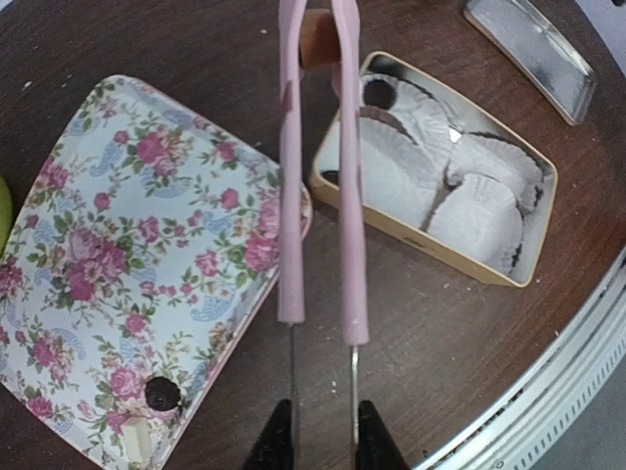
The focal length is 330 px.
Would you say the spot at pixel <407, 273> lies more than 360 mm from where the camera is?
no
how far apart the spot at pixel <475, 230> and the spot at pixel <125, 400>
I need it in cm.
That's roughly 33.1 cm.
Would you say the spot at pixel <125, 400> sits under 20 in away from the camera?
yes
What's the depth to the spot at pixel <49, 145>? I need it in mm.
About 221 mm.
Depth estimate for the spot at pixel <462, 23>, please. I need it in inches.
11.2 in.
